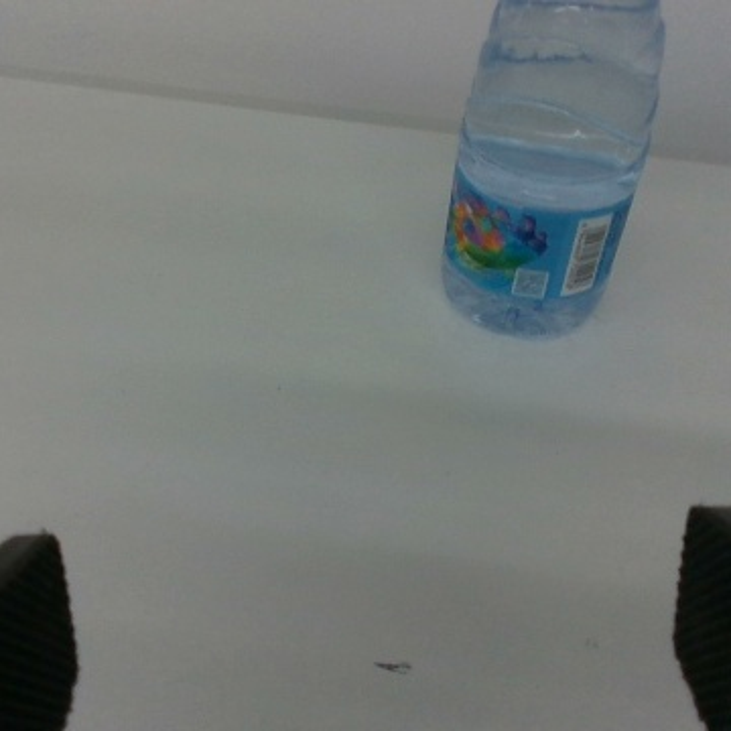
The arm brings its fingertips to the bottle at [555, 171] by translating the gripper seven centimetres to the right, two centimetres up and twenty-four centimetres forward.
